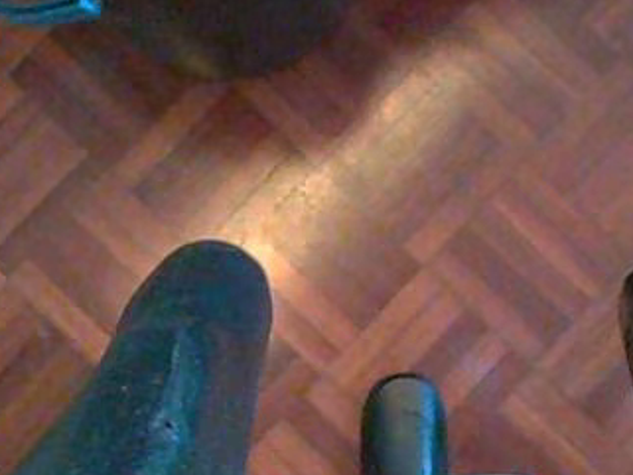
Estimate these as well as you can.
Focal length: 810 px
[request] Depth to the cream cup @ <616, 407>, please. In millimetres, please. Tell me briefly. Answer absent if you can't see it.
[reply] absent
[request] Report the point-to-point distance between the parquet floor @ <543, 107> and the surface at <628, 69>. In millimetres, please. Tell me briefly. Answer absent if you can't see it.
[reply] The surface at <628, 69> lies at a distance from the parquet floor @ <543, 107> of about 81mm.
